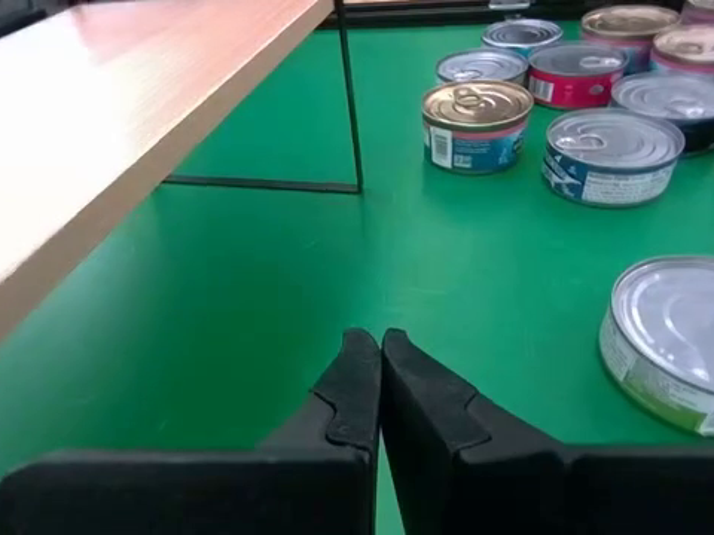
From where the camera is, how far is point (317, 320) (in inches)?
12.17

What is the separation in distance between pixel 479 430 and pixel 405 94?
1.768 feet

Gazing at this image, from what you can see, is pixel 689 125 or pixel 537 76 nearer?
pixel 689 125

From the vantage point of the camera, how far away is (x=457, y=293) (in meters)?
0.32

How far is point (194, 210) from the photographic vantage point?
41.5cm

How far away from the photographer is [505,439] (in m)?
0.06

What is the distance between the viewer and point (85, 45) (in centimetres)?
28.1

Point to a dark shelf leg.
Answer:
(350,95)

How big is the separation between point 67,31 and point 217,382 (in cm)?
25.7

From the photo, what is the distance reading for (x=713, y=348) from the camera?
0.22 meters

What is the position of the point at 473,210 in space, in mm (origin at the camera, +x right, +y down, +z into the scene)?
(90, -45, 382)

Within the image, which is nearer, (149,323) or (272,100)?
(149,323)

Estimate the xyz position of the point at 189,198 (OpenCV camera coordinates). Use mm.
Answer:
(-153, -63, 431)

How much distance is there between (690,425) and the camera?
0.736 feet

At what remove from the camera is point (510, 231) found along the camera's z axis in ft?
1.18

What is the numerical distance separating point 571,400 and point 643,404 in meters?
0.03

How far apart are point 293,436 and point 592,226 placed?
1.140 ft

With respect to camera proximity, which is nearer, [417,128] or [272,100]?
[417,128]
